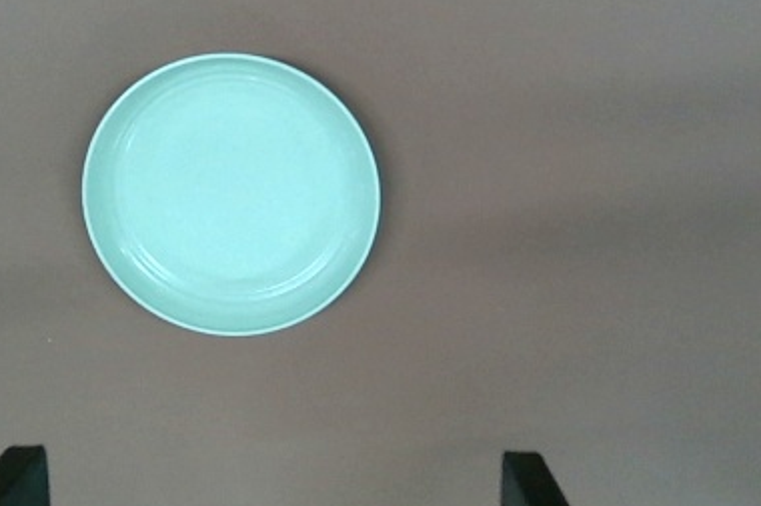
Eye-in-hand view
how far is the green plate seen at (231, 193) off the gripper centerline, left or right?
The horizontal offset in the image from the tool tip to the green plate seen at (231, 193) is 5.6 cm to the left.

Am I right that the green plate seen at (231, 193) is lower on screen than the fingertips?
No.

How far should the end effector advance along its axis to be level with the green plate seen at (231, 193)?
Moving straight along its axis, the tool tip reaches the level of the green plate seen at (231, 193) after 38.0 cm.

